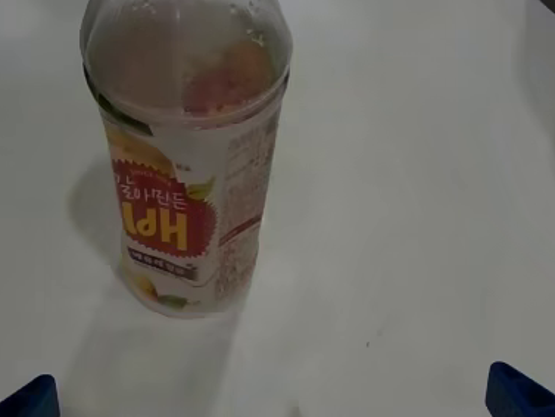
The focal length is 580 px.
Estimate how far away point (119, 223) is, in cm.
31.0
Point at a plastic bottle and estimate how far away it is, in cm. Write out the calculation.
Pixel: (187, 102)
Edges: (86, 79), (290, 38)
Size in the image = sqrt((290 - 86)**2 + (79 - 38)**2) = 208 px
Real size ~ 6.2 cm
Depth = focal length * real size / size in the image = 580 * 6.2 / 208 = 17.3 cm
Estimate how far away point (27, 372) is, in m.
0.259
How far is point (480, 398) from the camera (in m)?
0.282
